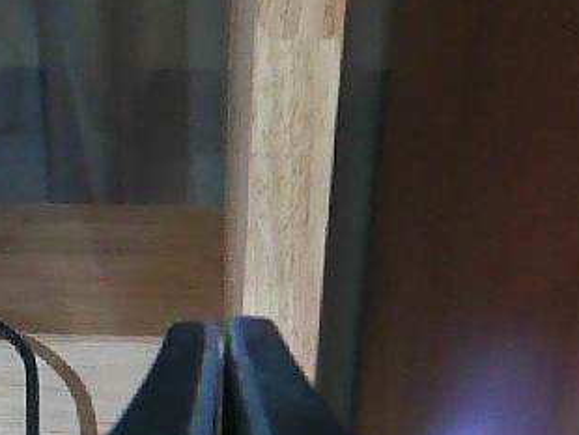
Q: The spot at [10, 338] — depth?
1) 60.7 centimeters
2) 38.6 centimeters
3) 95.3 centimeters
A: 2)
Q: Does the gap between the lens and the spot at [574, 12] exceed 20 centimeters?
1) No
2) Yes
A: 2)
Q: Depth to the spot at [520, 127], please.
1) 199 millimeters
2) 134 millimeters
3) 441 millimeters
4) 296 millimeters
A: 3)
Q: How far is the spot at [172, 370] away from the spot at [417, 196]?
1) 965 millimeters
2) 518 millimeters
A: 2)
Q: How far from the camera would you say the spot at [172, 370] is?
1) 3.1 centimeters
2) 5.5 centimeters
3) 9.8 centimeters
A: 3)
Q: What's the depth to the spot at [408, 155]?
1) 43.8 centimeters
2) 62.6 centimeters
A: 2)
